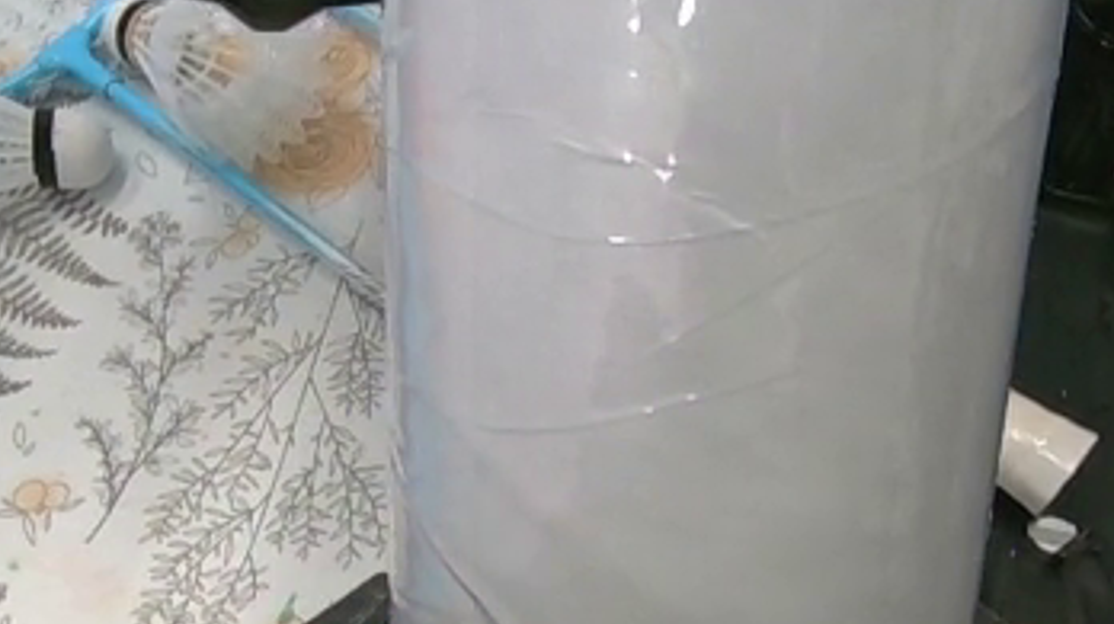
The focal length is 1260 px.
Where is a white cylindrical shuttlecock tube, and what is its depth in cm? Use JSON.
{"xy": [705, 315], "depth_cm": 8.8}
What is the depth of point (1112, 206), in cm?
45.0
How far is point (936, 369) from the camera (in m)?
0.094
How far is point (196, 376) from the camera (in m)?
0.399
